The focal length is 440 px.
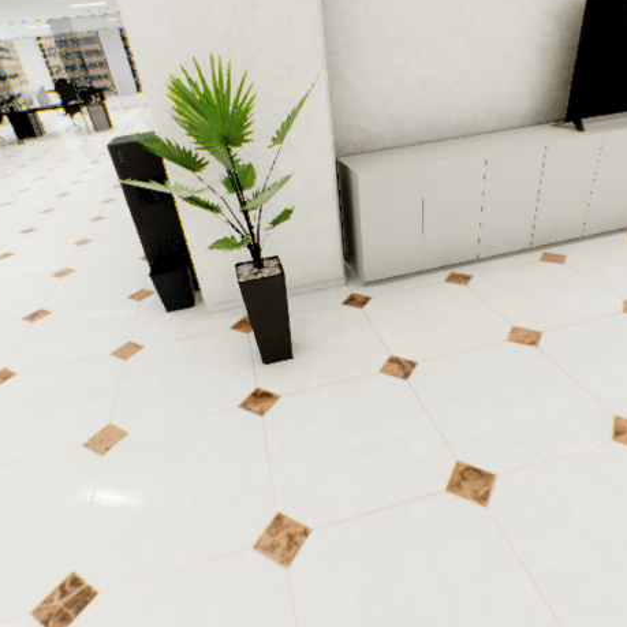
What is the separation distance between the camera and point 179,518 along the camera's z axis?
1733 mm

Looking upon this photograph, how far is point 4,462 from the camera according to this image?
2.10 metres

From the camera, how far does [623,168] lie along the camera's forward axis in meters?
3.04

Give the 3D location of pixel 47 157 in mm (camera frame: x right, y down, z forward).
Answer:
(-5538, -3257, 9286)

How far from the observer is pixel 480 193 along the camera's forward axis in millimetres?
2901

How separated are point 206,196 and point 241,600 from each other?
2.08m

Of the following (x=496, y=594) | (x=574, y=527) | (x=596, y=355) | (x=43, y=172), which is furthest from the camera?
(x=43, y=172)

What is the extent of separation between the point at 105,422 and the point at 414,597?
1.65 meters

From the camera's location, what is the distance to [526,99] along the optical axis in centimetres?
317

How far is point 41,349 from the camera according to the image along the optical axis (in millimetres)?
2914

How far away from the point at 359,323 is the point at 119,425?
144 centimetres

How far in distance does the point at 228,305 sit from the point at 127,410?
1.00 metres

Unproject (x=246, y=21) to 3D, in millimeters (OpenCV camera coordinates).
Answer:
(-341, -1509, 2254)

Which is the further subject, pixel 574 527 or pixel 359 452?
pixel 359 452

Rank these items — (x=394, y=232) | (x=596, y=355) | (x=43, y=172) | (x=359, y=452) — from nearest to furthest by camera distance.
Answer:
(x=359, y=452) → (x=596, y=355) → (x=394, y=232) → (x=43, y=172)

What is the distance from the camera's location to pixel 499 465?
5.73ft

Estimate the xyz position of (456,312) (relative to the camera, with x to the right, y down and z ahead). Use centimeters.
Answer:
(90, -1, 270)

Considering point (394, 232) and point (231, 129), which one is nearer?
point (231, 129)

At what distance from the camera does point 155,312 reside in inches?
124

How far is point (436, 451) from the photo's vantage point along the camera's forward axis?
1.84m

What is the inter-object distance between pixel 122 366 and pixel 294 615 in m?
1.77

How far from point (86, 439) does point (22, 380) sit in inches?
31.9

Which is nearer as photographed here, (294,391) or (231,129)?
(231,129)
